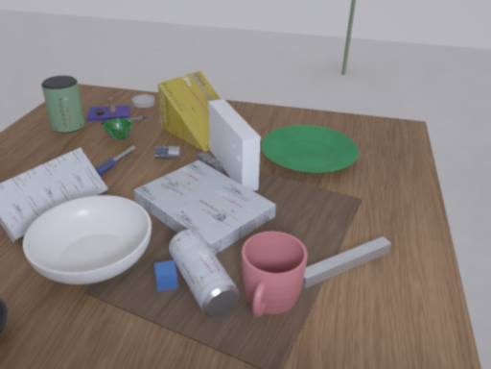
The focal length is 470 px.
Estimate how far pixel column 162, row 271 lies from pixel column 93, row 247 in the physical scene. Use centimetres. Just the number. 14.0
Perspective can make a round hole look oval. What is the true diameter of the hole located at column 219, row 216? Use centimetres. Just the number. 2.2
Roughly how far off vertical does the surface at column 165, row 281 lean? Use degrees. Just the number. 1
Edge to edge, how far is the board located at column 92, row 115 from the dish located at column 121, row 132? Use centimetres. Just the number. 5.2
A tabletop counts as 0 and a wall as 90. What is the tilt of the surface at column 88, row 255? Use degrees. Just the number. 0
